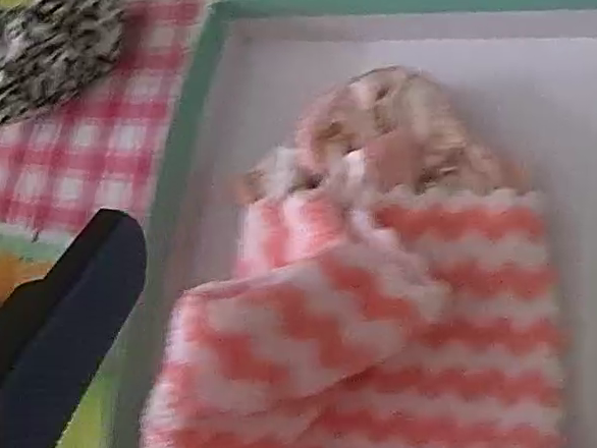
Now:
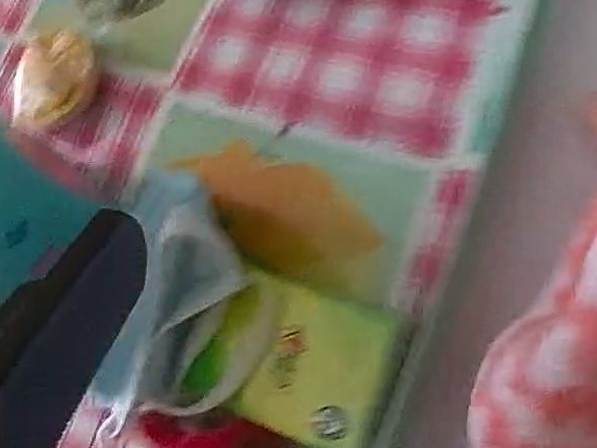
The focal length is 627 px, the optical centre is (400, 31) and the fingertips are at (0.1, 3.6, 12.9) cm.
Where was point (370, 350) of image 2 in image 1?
[95, 406]
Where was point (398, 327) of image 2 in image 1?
[116, 386]
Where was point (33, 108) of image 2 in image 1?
out of view
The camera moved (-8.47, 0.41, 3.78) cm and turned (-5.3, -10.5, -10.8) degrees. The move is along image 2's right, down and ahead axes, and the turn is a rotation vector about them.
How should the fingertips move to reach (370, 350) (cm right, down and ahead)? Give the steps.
Match in image 1: (95, 406)
Lens distortion: too large to triangulate
Depth by eye ≈ 15.9 cm
Right of the camera ≈ -0.8 cm
Down from the camera ≈ 8.9 cm
Offset = (right, down, depth) - fingertips = (-0.8, 8.9, 15.9) - (0.1, 3.6, 12.9) = (-0.9, 5.3, 3.0) cm
Between the fingers? no
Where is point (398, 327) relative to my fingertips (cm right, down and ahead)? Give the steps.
Match in image 1: (116, 386)
Lens distortion: too large to triangulate
Depth by eye ≈ 16.2 cm
Right of the camera ≈ 0.0 cm
Down from the camera ≈ 8.3 cm
Offset = (right, down, depth) - fingertips = (0.0, 8.3, 16.2) - (0.1, 3.6, 12.9) = (-0.1, 4.7, 3.3) cm
Between the fingers? no
